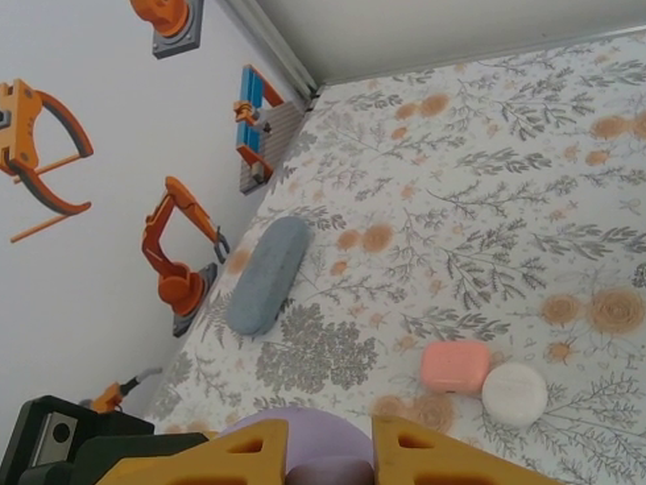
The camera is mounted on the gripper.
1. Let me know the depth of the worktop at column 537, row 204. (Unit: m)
0.501 m
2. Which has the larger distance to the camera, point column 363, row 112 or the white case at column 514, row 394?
point column 363, row 112
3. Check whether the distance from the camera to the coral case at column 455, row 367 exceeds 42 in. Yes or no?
no
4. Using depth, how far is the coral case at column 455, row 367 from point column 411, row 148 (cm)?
31.0 cm
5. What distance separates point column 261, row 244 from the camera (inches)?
25.7 in
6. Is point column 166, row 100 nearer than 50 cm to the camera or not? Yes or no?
no
